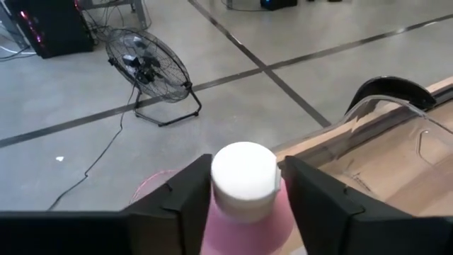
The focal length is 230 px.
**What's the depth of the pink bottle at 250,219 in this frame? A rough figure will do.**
Roughly 9cm from the viewpoint.

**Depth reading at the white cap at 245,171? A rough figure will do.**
Roughly 9cm.

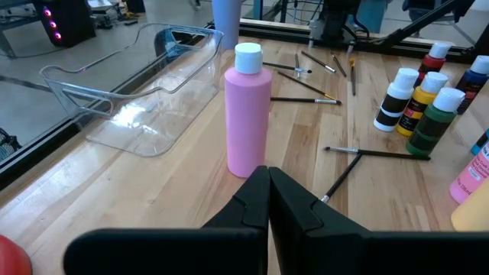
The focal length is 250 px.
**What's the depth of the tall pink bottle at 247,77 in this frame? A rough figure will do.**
Roughly 24cm from the viewpoint.

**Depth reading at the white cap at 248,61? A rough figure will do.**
Roughly 23cm.

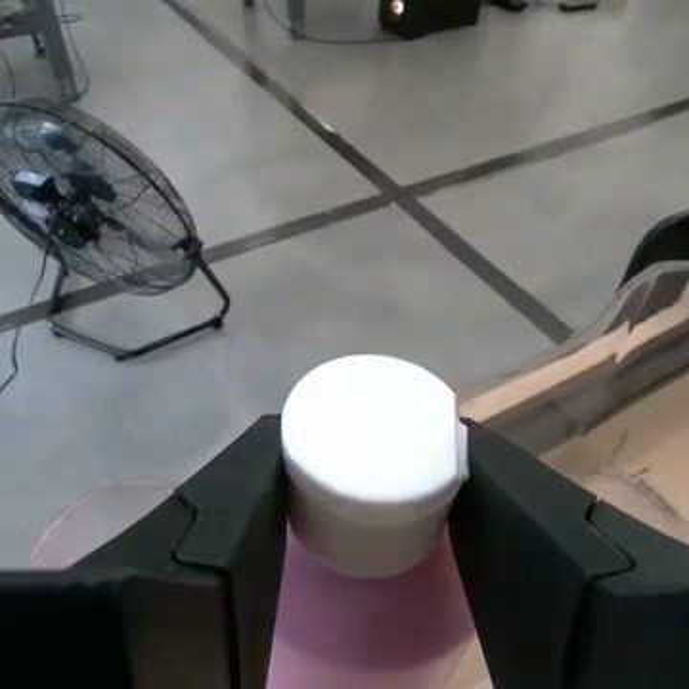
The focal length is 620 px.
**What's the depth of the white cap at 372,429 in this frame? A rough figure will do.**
Roughly 9cm from the viewpoint.

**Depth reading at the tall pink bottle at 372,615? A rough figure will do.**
Roughly 9cm.

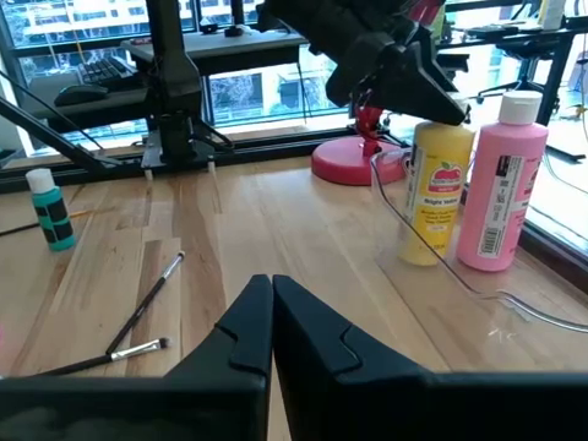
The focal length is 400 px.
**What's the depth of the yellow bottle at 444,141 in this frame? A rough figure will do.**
Roughly 34cm from the viewpoint.

